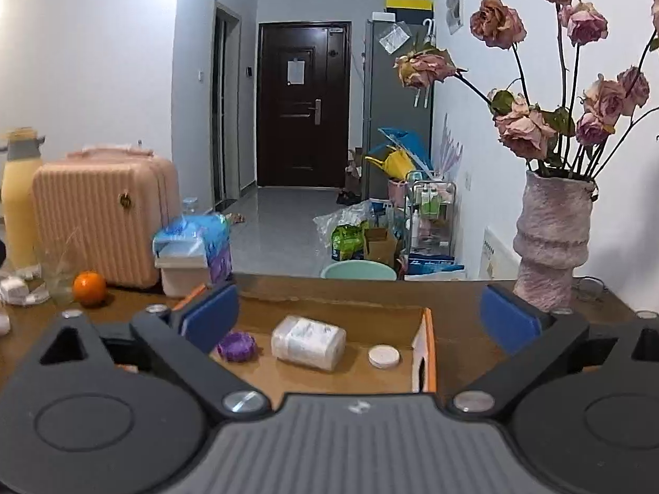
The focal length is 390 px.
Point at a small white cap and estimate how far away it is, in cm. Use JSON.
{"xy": [384, 356], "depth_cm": 48.9}
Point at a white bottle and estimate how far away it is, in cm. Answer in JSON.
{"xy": [308, 342], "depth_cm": 46.5}
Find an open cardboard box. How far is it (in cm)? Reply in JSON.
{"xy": [428, 341], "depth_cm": 42.4}
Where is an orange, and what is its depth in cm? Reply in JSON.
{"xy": [89, 287], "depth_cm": 54.1}
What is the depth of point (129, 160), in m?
0.611
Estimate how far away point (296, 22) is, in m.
4.541
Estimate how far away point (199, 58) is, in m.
3.038
